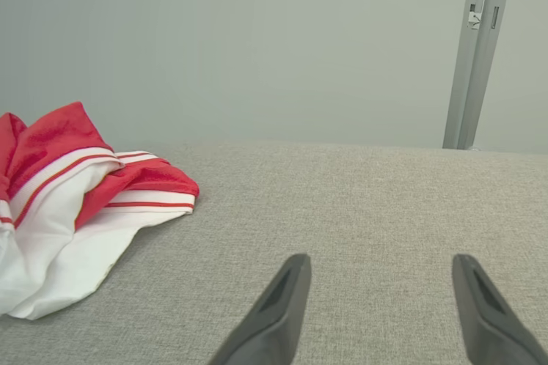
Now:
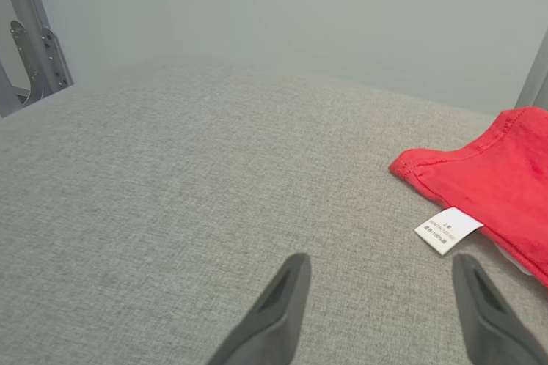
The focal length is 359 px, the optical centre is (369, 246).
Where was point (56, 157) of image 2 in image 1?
hidden
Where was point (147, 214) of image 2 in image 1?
[91, 307]
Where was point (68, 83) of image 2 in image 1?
hidden
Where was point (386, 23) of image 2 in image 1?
[310, 79]
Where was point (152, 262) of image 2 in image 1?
[98, 351]
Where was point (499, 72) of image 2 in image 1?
[422, 103]
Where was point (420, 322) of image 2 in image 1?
[347, 357]
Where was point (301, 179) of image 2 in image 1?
[232, 246]
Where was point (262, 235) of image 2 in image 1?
[198, 306]
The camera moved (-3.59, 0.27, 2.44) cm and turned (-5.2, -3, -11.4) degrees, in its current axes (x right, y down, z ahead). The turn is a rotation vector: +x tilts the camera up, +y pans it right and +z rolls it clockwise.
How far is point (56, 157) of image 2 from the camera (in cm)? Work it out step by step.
In image 1: hidden, so can't triangulate
Depth by eye: about 22.1 cm
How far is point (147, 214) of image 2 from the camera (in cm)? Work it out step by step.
In image 1: (91, 307)
Lens distortion: too large to triangulate
Depth by eye: about 19.5 cm
